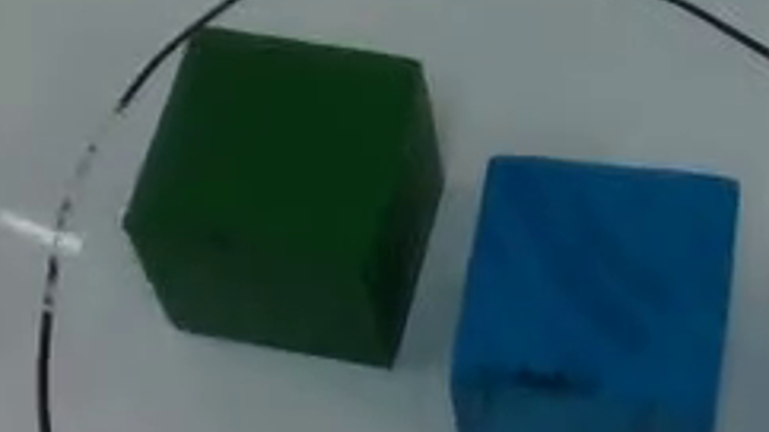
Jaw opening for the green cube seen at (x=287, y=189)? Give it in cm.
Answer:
approx. 6.3 centimetres
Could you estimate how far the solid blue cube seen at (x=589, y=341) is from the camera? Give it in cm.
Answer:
approx. 35.6 centimetres
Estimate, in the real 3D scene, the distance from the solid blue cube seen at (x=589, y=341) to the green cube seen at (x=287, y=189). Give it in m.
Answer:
approx. 0.068 metres
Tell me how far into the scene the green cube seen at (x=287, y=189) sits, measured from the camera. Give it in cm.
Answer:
approx. 38.1 centimetres
